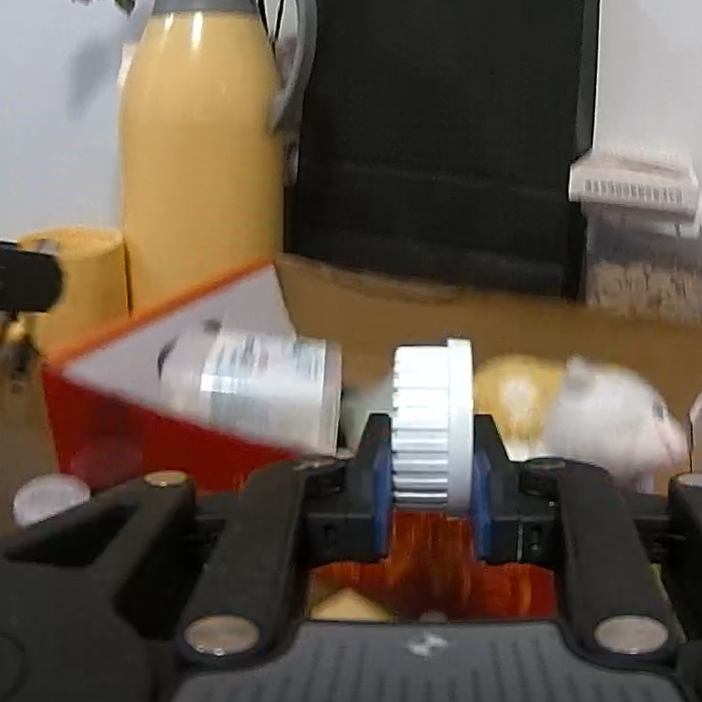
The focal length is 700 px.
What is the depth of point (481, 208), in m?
0.577
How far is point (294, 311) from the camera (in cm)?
50.2
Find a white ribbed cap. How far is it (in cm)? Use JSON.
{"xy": [431, 378], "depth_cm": 12.9}
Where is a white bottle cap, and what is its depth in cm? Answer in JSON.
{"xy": [41, 497], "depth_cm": 28.4}
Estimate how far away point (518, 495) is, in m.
0.097
